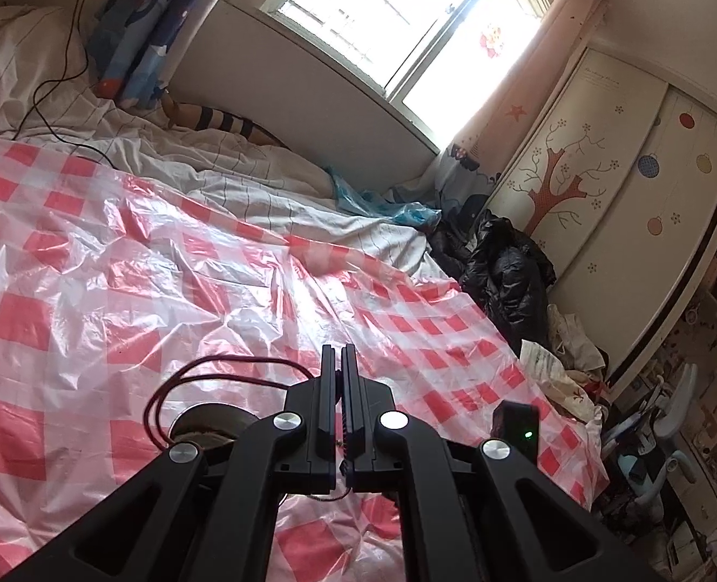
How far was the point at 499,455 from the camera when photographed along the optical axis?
2.60 inches

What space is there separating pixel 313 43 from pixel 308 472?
1.166 metres

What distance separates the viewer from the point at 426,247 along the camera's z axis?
3.978 feet

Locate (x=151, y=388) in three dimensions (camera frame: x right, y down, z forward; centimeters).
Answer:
(-17.6, 8.8, 24.0)

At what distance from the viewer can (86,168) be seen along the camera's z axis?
0.360 metres

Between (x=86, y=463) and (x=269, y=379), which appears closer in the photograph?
(x=86, y=463)

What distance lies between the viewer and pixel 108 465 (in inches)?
6.34

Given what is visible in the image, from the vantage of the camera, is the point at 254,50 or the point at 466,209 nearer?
the point at 254,50

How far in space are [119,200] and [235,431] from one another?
1.230ft

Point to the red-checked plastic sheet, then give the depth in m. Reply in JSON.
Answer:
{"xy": [63, 265], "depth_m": 0.247}

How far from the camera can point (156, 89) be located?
1.969ft

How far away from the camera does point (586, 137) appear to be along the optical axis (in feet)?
4.648

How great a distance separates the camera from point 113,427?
0.609ft

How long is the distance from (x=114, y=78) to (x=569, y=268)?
1940 millimetres

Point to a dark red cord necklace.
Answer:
[207, 376]

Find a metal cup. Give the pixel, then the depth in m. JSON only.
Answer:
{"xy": [205, 418], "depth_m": 0.223}

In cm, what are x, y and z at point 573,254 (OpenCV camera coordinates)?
(110.6, -16.5, 144.5)

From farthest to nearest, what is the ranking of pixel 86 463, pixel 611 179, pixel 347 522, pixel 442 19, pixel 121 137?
1. pixel 611 179
2. pixel 442 19
3. pixel 121 137
4. pixel 347 522
5. pixel 86 463

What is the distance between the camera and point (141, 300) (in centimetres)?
30.9

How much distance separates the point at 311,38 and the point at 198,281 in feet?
3.161
